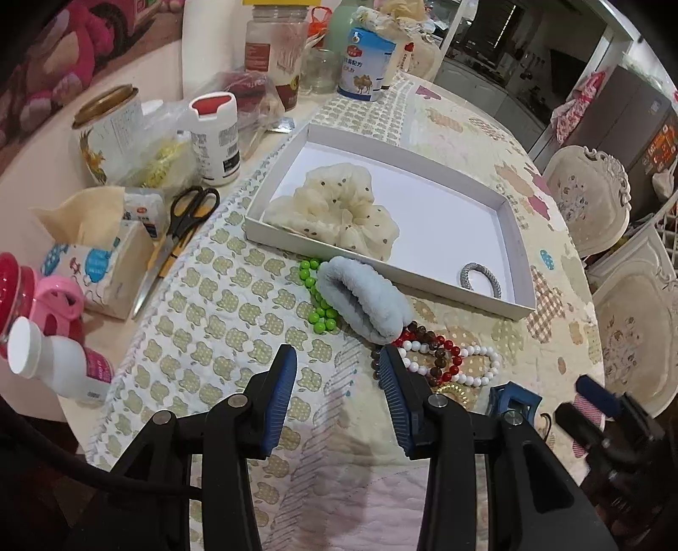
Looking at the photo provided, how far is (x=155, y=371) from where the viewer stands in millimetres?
171

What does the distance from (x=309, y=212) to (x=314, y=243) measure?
0.032 metres

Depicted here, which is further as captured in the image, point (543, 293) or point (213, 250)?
point (543, 293)

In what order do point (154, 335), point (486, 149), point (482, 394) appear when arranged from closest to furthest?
1. point (154, 335)
2. point (482, 394)
3. point (486, 149)

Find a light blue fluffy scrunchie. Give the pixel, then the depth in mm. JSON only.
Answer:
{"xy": [365, 297], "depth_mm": 199}

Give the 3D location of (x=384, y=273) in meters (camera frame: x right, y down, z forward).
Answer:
(0.043, -0.011, 0.243)

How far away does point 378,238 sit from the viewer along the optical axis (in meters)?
0.238

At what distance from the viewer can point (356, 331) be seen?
8.53 inches

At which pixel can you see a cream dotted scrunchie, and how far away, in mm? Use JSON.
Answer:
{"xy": [339, 208], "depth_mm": 251}

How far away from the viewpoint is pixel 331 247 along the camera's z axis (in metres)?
0.225

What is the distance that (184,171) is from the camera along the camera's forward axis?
9.60 inches

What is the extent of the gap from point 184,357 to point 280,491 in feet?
0.438

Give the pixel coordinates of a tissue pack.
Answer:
(102, 263)

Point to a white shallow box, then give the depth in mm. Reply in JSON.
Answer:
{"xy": [519, 250], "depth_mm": 301}

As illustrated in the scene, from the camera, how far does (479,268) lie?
28.8 centimetres

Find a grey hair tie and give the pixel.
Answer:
(481, 276)

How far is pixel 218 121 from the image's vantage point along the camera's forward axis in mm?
205

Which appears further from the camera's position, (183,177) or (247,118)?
(247,118)

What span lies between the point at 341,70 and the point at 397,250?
1.541 feet

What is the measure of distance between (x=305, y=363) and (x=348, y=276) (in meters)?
0.079

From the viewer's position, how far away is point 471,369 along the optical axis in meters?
0.230

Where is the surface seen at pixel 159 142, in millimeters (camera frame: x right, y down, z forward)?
(-199, -158, 205)
